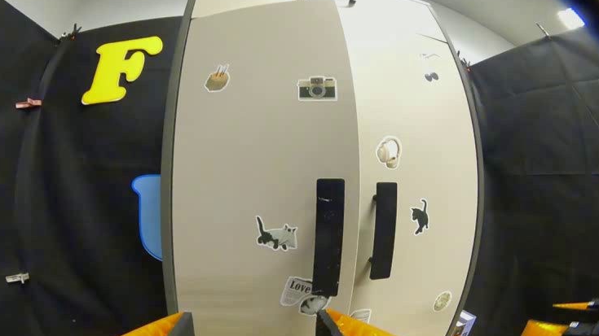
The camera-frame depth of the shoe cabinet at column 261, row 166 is 0.318 m.
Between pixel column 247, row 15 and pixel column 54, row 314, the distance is 1.170 m.
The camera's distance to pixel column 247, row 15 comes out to 0.353 m.
